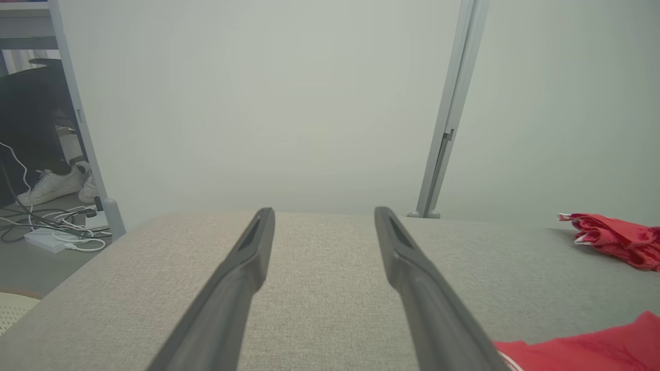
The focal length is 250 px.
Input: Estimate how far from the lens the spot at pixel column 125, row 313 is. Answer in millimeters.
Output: About 255 mm.
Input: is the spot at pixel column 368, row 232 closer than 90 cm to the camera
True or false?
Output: True.
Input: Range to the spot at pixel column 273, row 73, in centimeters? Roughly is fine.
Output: About 65 cm.
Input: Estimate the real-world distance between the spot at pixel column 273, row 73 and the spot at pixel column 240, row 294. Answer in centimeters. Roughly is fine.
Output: About 68 cm.
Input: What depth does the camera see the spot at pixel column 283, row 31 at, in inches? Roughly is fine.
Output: About 24 in.
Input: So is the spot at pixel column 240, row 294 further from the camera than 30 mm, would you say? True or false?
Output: True.
